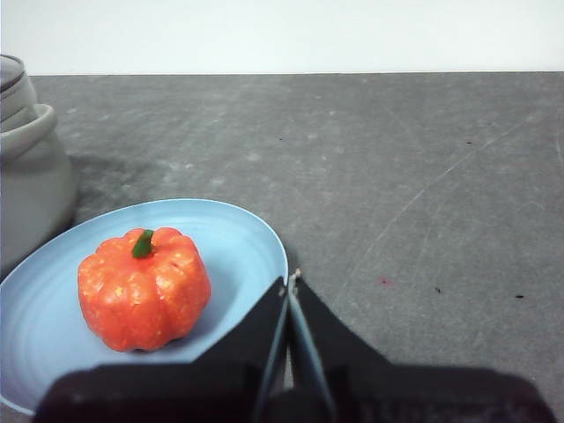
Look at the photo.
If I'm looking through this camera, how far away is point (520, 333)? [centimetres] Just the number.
25

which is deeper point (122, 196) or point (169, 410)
point (122, 196)

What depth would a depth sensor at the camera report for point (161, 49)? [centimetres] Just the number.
78

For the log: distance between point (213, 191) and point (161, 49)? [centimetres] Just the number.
50

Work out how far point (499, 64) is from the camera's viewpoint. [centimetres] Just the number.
68

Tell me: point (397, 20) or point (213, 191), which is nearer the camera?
point (213, 191)

